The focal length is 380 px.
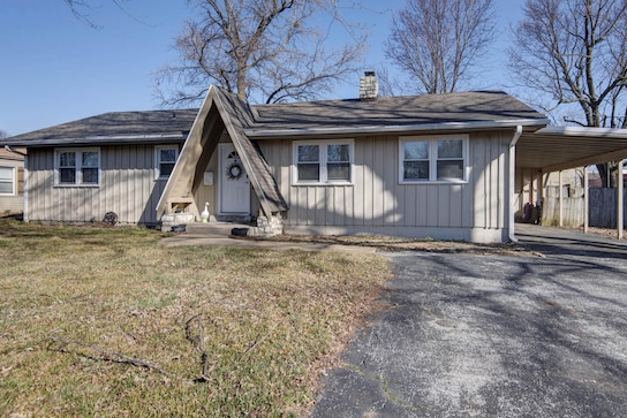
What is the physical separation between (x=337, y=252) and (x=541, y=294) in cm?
340

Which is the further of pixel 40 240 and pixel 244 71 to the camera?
pixel 244 71

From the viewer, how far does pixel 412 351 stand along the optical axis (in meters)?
3.05

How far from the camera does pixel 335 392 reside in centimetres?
248

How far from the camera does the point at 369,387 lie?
2536 mm

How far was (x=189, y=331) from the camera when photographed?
3285 millimetres

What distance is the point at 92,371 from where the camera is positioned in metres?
2.62

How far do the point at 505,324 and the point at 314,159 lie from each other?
712 centimetres

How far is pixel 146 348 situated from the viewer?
296cm

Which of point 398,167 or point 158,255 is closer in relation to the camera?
point 158,255

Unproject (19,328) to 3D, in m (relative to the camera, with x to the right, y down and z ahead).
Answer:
(-2.40, 0.98, 3.31)

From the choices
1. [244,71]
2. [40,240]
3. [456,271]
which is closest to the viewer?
[456,271]

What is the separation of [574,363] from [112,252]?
22.6 ft

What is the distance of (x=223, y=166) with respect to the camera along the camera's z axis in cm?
1079

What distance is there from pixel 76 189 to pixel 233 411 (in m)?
12.2

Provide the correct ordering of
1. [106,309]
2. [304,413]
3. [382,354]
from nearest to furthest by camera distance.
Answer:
[304,413] < [382,354] < [106,309]

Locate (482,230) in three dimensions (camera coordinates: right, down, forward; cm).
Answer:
(402, 51, 890)

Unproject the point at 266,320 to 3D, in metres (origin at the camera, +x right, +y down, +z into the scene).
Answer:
(-0.41, 1.00, 3.52)

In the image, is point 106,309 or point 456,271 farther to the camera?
point 456,271

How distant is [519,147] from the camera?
35.1ft

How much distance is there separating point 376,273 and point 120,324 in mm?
3311

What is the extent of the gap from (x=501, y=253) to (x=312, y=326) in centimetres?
528

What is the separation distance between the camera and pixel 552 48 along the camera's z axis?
19.9 m
